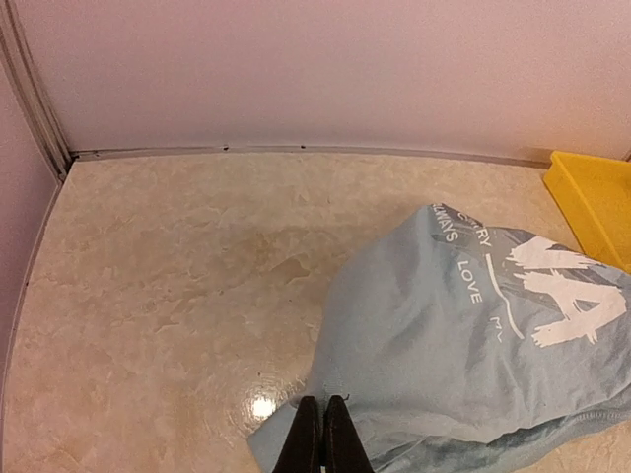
Prompt: Find the depth of the spot at pixel x=312, y=407. (Unit: cm) Just the number.
Response: 8.4

Prompt: So how far away from us is the spot at pixel x=199, y=93 in this picture? (Unit: cm) Just the number.
Response: 42.8

Prompt: Between the spot at pixel x=312, y=407 and the spot at pixel x=459, y=55, what's the distance? (Unit: cm) Just the number.
Response: 48.5

Prompt: I want to know how far the spot at pixel x=545, y=363 is from the camera. (Unit: cm) Just the number.
Response: 29.7

Prompt: In this photo, does the spot at pixel x=203, y=381 lie less than 65 centimetres from the point the shot was taken from? Reply YES or NO.
Response: YES

Prompt: The spot at pixel x=459, y=55: less than 30 centimetres from camera? Reply YES or NO.
Response: NO

Prompt: Depth-wise, which is further back, the spot at pixel x=471, y=170 or the spot at pixel x=253, y=326?
Response: spot at pixel x=471, y=170

Prompt: Report the point-to-point distance between the spot at pixel x=199, y=93 and the spot at pixel x=471, y=170. (Unit: cm) Just the number.
Response: 43.2

